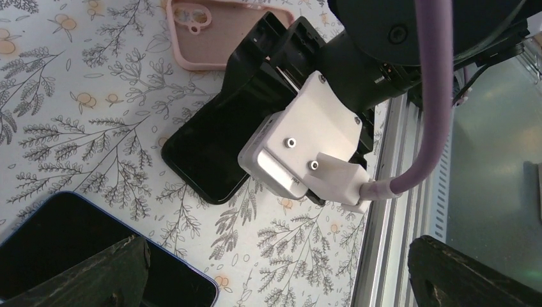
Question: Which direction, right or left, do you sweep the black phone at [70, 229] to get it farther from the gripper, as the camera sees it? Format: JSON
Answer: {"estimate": "left"}

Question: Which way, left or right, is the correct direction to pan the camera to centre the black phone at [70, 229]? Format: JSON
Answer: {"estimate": "left"}

